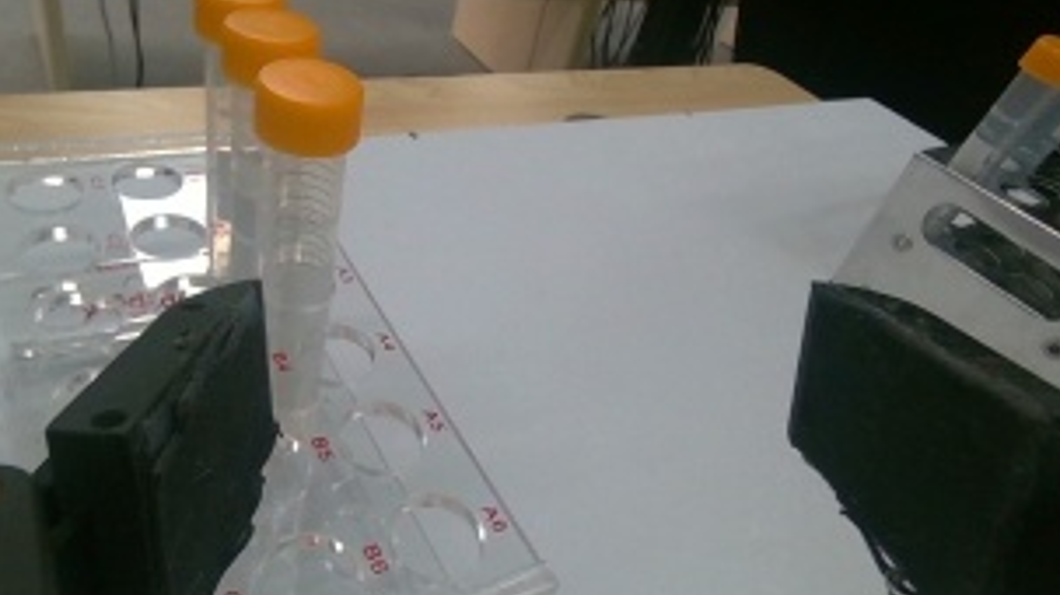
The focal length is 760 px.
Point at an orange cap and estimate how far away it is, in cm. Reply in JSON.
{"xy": [309, 89], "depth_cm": 14.2}
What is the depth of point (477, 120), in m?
0.463
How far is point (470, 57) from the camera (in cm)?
220.9
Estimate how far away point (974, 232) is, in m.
0.304
